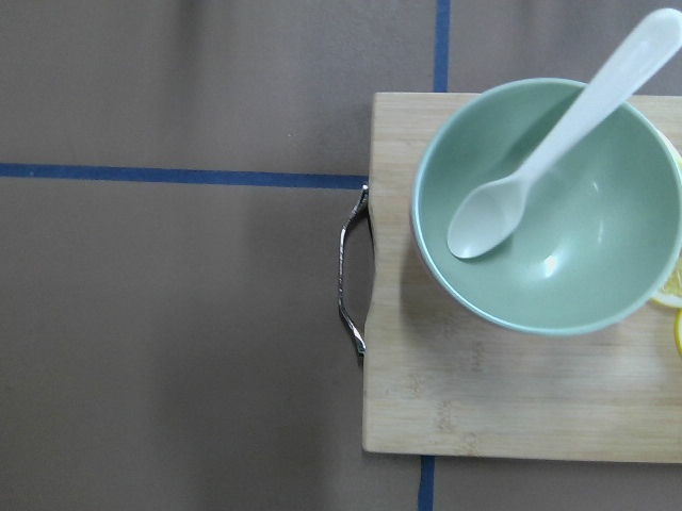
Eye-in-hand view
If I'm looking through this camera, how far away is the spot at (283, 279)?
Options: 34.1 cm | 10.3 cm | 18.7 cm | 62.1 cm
34.1 cm
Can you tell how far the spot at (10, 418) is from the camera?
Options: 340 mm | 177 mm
340 mm
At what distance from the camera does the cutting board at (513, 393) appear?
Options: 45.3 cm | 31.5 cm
31.5 cm
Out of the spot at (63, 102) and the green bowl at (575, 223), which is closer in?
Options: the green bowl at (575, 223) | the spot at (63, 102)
the green bowl at (575, 223)
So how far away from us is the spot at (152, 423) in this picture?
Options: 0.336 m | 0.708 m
0.336 m
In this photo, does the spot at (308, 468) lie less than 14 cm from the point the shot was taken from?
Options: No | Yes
No
